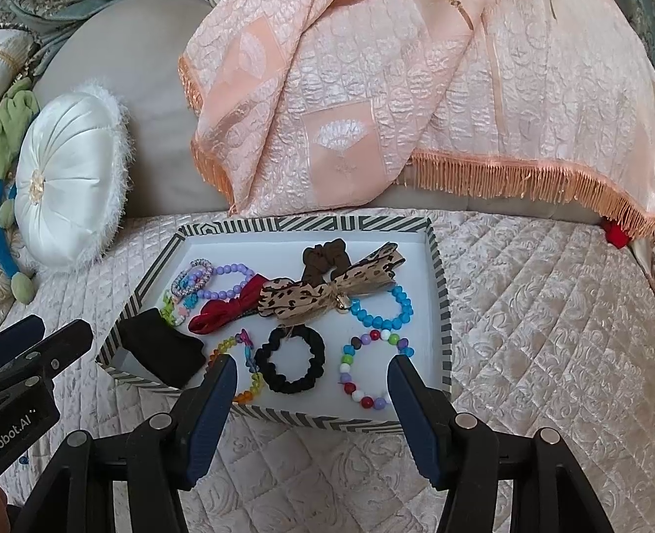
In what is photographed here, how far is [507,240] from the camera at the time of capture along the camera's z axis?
343 mm

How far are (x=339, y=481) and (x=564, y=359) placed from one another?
0.755 feet

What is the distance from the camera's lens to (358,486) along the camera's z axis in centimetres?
17.5

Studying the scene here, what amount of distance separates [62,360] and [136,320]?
188mm

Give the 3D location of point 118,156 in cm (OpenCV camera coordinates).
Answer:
(-34.7, -19.3, 40.2)

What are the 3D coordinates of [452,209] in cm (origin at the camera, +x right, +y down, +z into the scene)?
(17.9, -8.2, 40.3)

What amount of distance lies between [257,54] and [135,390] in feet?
1.413

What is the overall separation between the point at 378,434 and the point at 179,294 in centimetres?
26.1

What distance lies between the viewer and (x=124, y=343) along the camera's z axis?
265mm

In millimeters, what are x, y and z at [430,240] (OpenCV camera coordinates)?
(111, -28, 317)

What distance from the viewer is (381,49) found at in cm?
30.4

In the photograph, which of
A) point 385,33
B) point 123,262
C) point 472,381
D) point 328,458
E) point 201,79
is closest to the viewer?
point 328,458

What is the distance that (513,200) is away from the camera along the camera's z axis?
36.9 centimetres

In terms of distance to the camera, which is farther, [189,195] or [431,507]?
[189,195]

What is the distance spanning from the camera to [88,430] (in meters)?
0.211

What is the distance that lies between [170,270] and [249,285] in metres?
0.136

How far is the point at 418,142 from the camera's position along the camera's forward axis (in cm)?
34.1

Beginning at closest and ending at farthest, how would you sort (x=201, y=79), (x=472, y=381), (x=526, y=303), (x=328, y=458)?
(x=328, y=458) < (x=472, y=381) < (x=526, y=303) < (x=201, y=79)

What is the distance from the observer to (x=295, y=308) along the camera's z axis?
0.273 meters

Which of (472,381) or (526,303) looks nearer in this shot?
(472,381)

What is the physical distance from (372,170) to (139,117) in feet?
1.411

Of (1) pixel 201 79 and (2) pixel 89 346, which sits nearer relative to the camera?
(2) pixel 89 346

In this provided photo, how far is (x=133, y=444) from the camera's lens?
5.7 cm
